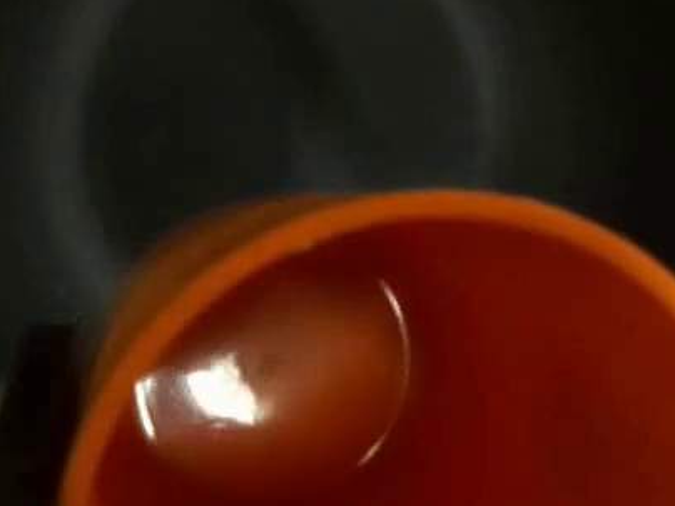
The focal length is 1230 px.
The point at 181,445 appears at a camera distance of 210 mm.
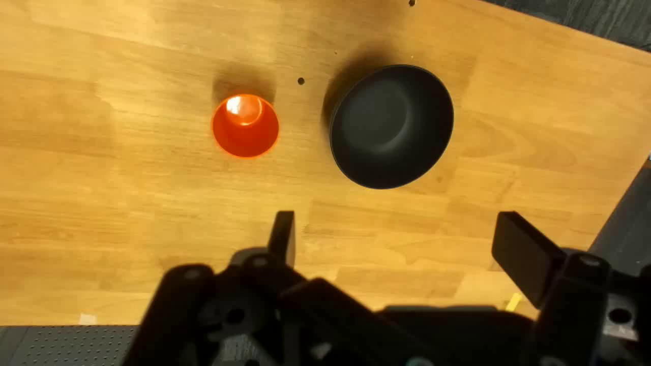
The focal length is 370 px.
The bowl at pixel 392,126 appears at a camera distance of 559 mm.
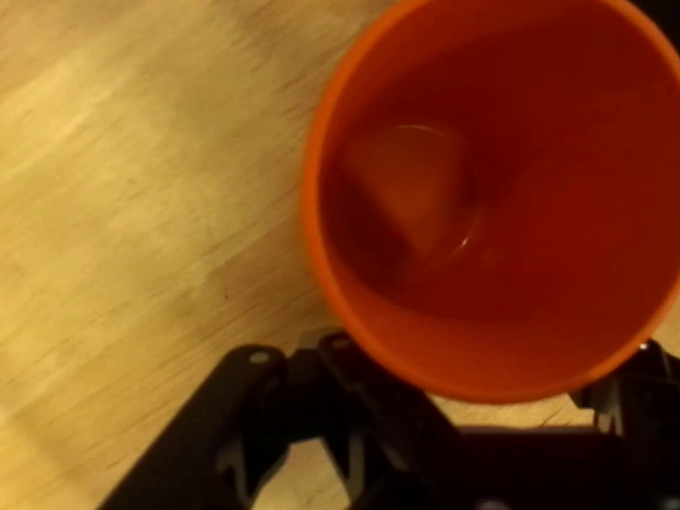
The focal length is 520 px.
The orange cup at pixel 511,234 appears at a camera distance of 156 mm.
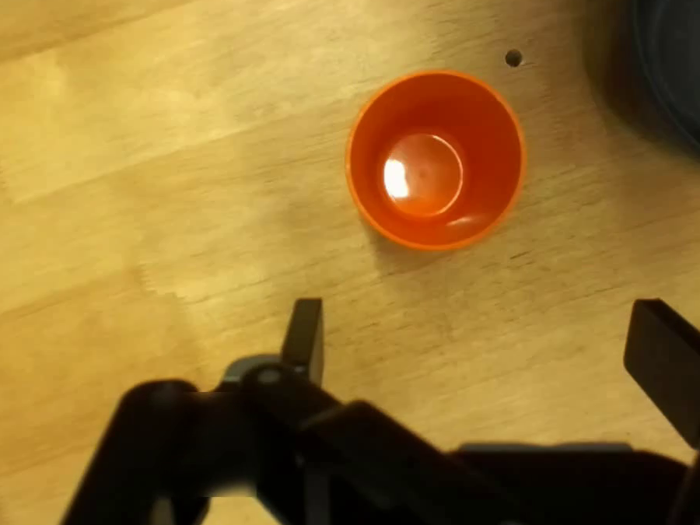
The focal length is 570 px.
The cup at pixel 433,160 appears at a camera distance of 323 mm.
